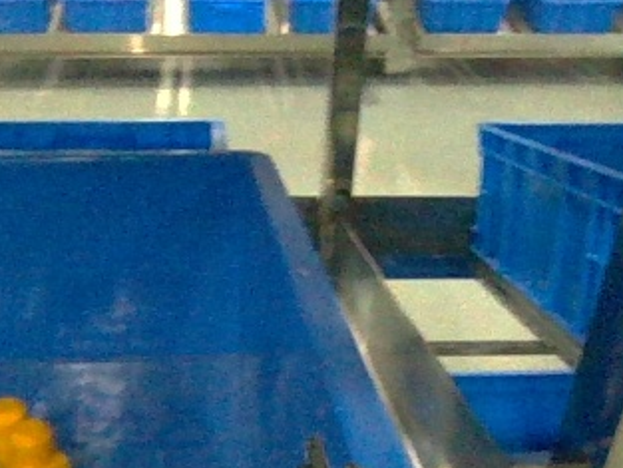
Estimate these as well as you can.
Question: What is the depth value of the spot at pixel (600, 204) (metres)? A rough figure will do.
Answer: ~0.74 metres

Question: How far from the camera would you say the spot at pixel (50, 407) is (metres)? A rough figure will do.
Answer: ~0.56 metres

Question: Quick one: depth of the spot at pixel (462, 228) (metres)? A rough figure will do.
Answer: ~1.11 metres

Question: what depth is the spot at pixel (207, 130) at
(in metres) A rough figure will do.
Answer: ~1.04 metres

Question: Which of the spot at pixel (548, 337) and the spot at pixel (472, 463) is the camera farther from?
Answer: The spot at pixel (548, 337)

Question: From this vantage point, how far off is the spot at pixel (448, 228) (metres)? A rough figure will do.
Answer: ~1.11 metres

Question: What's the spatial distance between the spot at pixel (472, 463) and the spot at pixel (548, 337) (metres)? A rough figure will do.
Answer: ~0.38 metres

